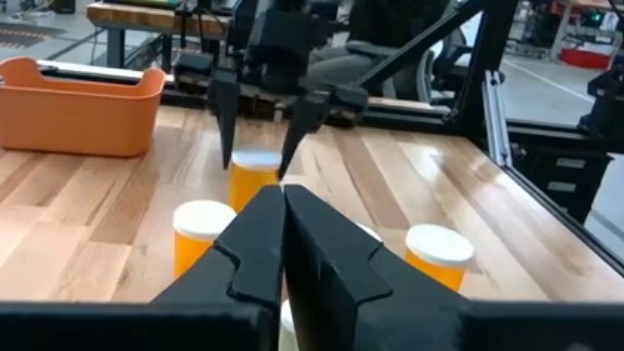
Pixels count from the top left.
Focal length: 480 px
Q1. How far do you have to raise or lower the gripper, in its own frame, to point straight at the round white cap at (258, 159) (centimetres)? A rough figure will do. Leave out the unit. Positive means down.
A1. 12

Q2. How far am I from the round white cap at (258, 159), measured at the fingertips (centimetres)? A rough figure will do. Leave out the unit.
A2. 33

